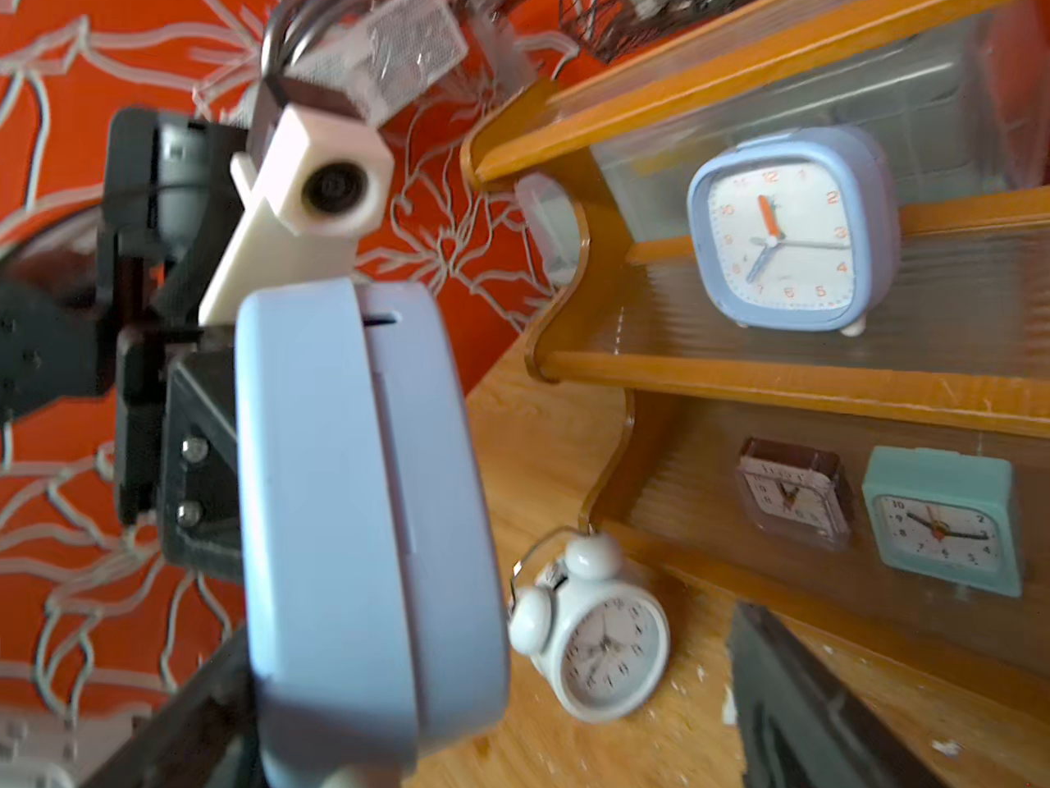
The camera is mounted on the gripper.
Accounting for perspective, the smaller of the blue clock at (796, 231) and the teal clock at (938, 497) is the teal clock.
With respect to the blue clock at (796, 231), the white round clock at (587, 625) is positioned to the left in the frame.
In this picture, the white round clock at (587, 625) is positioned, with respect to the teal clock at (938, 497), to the left.
